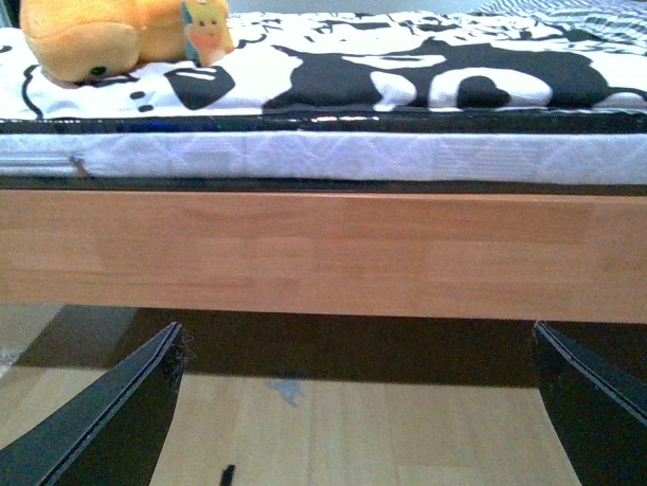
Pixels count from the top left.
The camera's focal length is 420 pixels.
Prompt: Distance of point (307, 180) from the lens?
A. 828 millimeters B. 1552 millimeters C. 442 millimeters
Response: C

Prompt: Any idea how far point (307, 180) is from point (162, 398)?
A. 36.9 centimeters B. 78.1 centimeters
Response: A

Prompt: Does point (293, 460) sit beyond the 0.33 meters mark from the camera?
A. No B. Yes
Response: B

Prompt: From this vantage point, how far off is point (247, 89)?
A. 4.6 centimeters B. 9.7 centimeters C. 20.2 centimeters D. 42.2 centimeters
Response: D

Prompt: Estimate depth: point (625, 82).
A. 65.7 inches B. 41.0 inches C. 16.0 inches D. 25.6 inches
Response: C

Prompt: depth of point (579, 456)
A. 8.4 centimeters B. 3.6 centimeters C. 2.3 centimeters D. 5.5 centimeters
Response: A

